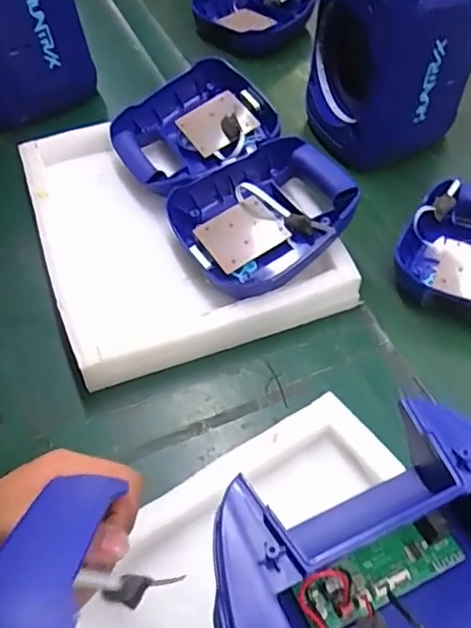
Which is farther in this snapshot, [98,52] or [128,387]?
[98,52]

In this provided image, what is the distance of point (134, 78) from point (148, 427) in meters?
0.706

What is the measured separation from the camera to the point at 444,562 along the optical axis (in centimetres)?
27.2

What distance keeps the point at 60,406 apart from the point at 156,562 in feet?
0.598

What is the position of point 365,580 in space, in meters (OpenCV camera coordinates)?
(0.060, 0.123, 0.267)

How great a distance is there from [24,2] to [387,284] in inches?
21.65

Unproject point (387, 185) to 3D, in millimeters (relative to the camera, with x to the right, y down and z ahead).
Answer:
(201, -168, 772)

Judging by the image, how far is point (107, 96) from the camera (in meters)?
1.024

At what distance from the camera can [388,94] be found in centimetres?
68.3

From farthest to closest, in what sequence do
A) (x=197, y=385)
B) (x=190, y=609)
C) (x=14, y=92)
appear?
(x=14, y=92) → (x=197, y=385) → (x=190, y=609)

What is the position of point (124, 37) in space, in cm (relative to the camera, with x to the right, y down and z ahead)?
(-18.7, -46.4, 100.3)

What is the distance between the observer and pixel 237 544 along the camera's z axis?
9.60 inches

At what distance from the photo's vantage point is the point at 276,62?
97.2cm

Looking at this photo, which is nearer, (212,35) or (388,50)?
(388,50)

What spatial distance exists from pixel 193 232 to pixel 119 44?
1.815ft

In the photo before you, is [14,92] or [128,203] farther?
[14,92]

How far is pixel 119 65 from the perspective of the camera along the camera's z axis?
39.93 inches

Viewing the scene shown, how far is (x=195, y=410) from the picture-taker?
1.771 feet

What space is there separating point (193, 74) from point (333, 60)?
18.3cm

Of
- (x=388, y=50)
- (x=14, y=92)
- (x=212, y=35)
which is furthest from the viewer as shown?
(x=212, y=35)

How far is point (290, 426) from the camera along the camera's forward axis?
0.479 m

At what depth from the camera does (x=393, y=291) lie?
0.644 metres

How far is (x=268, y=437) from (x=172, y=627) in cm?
15.4
